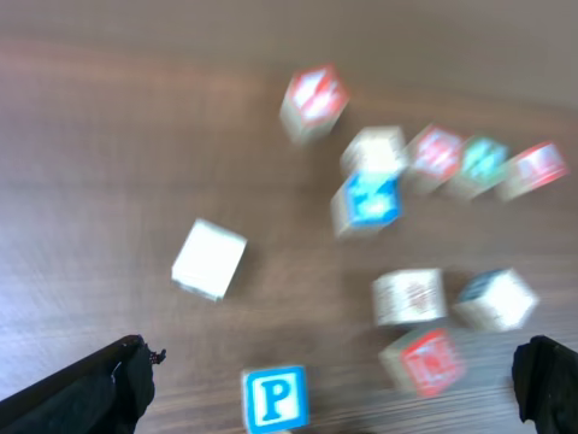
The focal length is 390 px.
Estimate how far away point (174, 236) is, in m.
0.243
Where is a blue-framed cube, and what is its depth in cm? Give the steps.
Location: (276, 411)
Edges: (243, 402), (307, 397)
Span in pixels = sqrt((307 - 243)^2 + (402 - 397)^2) = 64 px
Actual span ≈ 3.3 cm
Depth = focal length * actual span / span in pixels = 390 * 3.3 / 64 = 20.1 cm
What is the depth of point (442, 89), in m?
0.329
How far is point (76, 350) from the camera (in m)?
0.210
